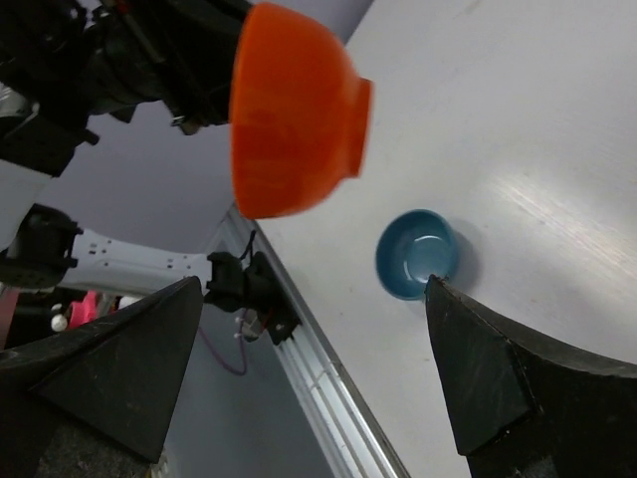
the plain orange bowl @ [300, 99] left/right from fingers: 0.006 meters to the left
lateral correction for the blue bowl @ [416, 248]: 0.125 meters to the right
the plain orange bowl @ [300, 99] distance to camera: 0.166 meters
